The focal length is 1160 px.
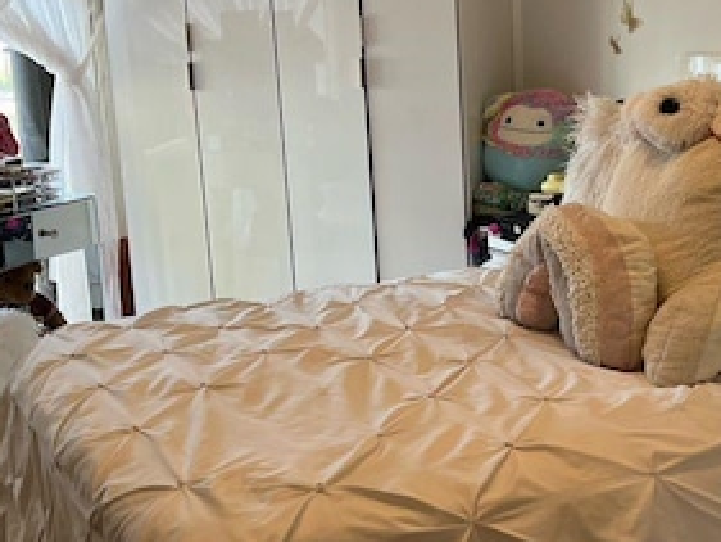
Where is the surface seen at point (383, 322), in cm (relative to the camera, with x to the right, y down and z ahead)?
(5, 11, 239)

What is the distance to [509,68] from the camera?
13.7ft

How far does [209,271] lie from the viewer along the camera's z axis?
433 cm

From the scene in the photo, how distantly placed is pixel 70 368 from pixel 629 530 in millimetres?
1161

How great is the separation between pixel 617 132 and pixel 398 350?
28.0 inches

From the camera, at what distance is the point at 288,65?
4.05 metres

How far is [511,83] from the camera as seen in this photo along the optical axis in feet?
13.8

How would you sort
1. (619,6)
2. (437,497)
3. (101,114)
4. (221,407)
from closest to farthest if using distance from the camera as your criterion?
(437,497)
(221,407)
(619,6)
(101,114)

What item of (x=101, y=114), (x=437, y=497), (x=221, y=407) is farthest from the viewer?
(x=101, y=114)

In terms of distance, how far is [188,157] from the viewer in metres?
4.26

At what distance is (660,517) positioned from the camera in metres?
1.59

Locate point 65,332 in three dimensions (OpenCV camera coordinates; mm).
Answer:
(-614, 130, 2545)

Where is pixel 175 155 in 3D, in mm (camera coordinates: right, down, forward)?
(-652, -413, 4286)

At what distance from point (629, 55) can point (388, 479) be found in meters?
2.41

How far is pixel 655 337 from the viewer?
6.42ft

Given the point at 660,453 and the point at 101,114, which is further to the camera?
the point at 101,114

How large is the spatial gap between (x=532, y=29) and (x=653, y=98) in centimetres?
189

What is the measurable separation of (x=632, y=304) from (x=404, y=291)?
2.46 ft

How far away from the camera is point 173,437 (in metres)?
1.83

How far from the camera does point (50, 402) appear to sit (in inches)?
84.2

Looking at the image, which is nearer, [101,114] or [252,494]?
[252,494]

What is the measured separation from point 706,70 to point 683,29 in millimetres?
214

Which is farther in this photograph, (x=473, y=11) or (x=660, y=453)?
(x=473, y=11)
